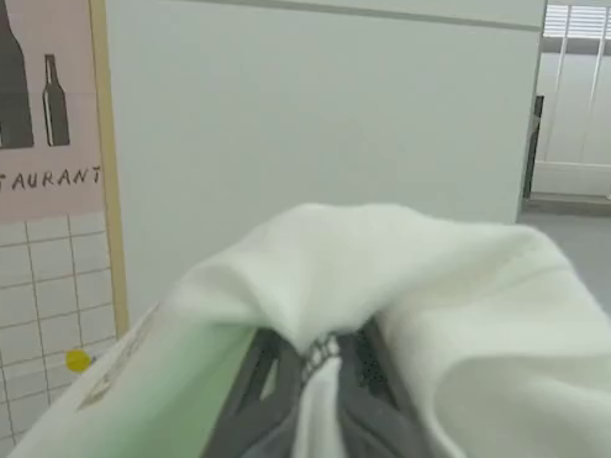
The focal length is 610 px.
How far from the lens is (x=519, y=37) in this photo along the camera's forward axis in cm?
143.2

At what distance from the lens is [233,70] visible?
3.369 feet

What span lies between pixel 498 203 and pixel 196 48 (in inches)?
35.12

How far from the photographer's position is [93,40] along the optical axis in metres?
0.717

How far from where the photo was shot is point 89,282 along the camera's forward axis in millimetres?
775

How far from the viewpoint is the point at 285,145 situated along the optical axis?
44.22 inches

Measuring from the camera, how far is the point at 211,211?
41.86 inches

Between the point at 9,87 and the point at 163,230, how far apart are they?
387mm

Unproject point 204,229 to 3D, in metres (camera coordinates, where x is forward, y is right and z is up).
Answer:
(1.061, -0.177, 0.000)

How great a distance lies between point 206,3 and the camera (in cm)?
97.3

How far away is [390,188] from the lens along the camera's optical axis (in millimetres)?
1308

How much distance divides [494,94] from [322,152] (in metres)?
0.506

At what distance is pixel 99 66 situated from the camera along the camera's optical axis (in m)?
0.724

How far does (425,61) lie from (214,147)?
0.512 metres

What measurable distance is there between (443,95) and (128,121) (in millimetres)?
711

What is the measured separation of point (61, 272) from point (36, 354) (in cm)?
11.3

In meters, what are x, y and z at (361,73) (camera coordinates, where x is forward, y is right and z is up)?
(1.184, 0.107, 0.297)

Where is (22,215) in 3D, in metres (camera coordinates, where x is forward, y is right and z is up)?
(0.711, -0.335, 0.016)
